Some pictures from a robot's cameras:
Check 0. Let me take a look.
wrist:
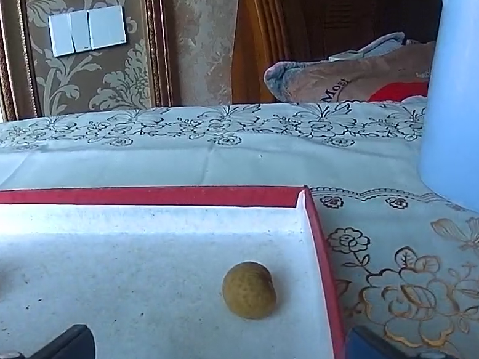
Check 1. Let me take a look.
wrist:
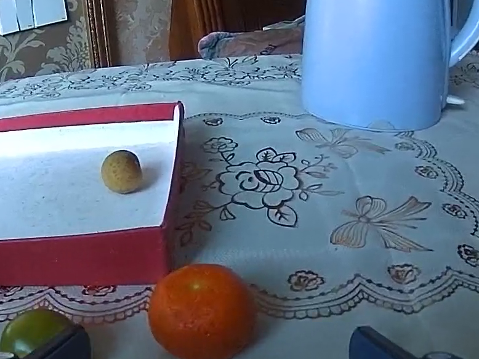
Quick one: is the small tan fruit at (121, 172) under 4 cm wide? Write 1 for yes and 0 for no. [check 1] 1
